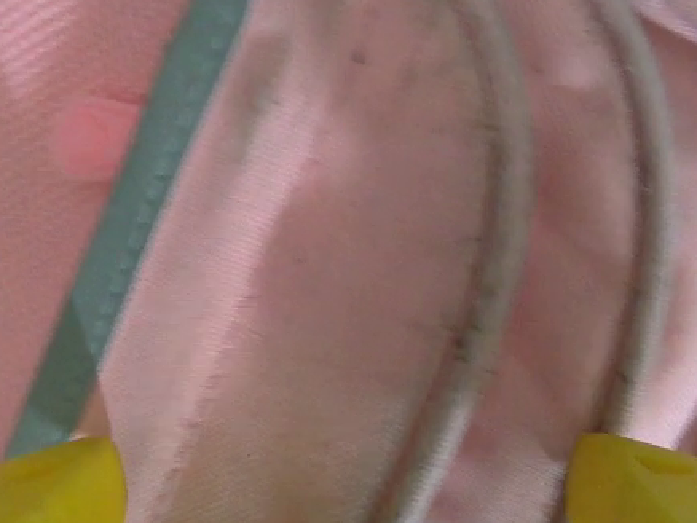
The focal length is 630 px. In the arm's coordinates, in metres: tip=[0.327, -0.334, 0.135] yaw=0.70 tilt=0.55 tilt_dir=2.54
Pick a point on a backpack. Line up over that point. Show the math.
Backpack: at (342, 182)
Spot straight below the gripper: (350, 457)
Offset right in the picture ≈ 0.000 m
Offset up in the picture ≈ 0.043 m
Picture right, in the arm's axes = (cos(yaw), sin(yaw)) = (cos(0.70), sin(0.70)) = (0.765, 0.644)
Picture up, in the arm's axes = (-sin(yaw), cos(yaw)) = (-0.644, 0.765)
Move = offset right × picture right + offset up × picture up = 0.000 × (0.765, 0.644) + 0.043 × (-0.644, 0.765) = (-0.028, 0.033) m
Target = tip + move = (0.327, -0.334) + (-0.028, 0.033) = (0.299, -0.301) m
Length of the move = √((-0.028)² + 0.033²) = 0.043 m
Lined up to begin with (within 0.02 m)? 0.043 ≥ 0.02, so no
